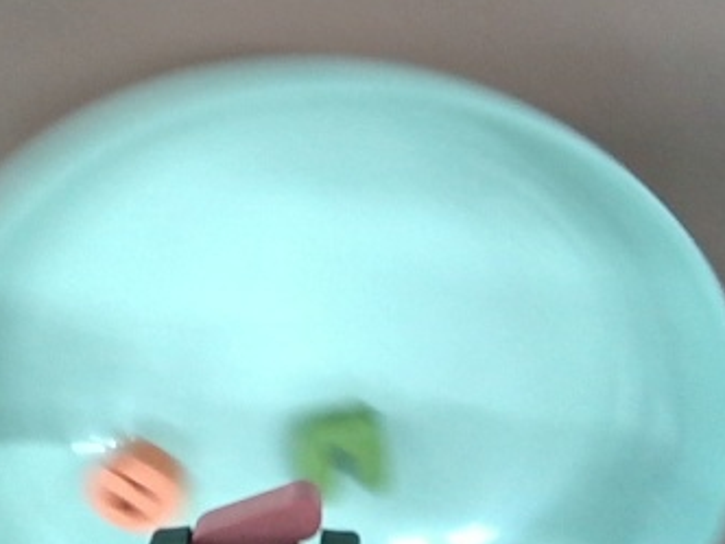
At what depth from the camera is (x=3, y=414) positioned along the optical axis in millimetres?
213

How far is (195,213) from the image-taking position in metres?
0.19

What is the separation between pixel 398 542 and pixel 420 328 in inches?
2.73

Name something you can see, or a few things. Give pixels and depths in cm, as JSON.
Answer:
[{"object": "green plate", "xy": [527, 210], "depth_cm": 19.4}]

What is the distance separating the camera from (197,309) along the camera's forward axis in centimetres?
20.5

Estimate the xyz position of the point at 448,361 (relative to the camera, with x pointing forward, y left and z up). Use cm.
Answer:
(21.4, -2.1, -2.2)

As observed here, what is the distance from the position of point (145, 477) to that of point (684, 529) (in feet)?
0.45

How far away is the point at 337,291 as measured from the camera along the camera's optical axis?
204mm

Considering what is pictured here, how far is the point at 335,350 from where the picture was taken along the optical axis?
21.2 cm

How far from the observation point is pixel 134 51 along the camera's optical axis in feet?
0.59

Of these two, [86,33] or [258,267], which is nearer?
[86,33]

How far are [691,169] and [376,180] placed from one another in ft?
0.24

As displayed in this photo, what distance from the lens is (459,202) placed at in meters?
0.19

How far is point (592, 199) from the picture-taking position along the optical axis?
183mm

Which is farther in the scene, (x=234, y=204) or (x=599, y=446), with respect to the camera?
(x=599, y=446)

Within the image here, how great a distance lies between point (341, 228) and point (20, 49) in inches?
3.20

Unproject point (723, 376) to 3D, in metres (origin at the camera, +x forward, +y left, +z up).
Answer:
(0.193, -0.081, -0.024)

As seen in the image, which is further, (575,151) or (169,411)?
(169,411)
